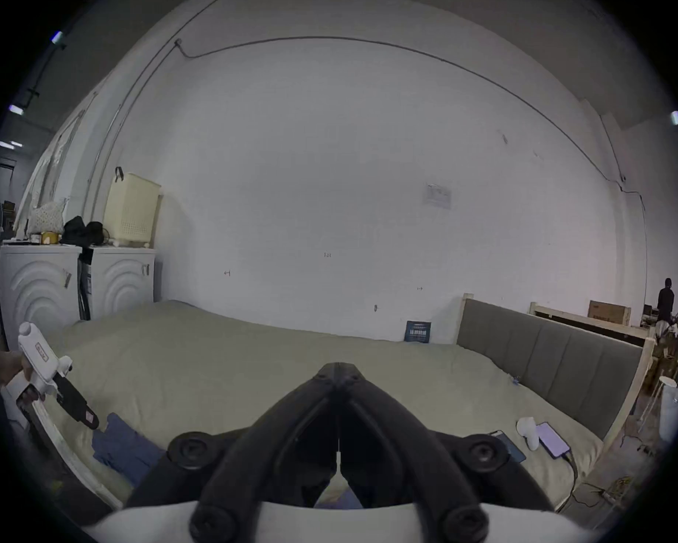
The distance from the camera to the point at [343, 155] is 1.24 m.
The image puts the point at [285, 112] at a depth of 1.22 m.
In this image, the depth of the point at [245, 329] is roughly 1.04 m.
